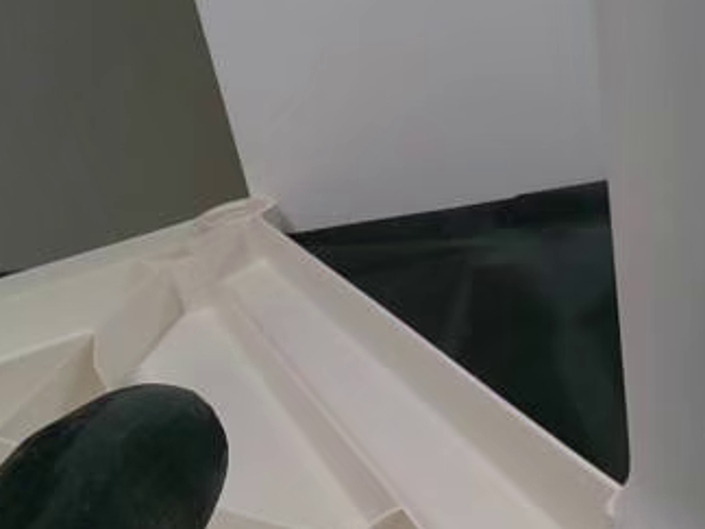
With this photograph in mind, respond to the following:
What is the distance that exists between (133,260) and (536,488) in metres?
0.302

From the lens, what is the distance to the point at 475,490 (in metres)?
0.280

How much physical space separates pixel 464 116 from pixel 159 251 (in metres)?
0.215

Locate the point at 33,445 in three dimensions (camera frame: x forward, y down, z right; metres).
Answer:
(0.079, 0.016, -0.029)

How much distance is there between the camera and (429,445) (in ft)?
1.024

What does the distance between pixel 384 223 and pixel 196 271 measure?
14.7 centimetres

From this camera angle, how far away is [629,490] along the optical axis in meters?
0.166

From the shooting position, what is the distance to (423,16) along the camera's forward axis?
1.865 feet

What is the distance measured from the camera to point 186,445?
3.55 inches

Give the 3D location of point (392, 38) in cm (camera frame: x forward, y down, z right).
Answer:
(58.2, -14.8, 2.8)

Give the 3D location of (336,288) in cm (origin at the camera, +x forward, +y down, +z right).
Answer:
(43.9, 1.2, -0.7)

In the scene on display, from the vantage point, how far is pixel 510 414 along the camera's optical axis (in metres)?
0.269

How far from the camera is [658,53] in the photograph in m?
0.133

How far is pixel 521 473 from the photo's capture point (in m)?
0.270

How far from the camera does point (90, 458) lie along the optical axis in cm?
7.5
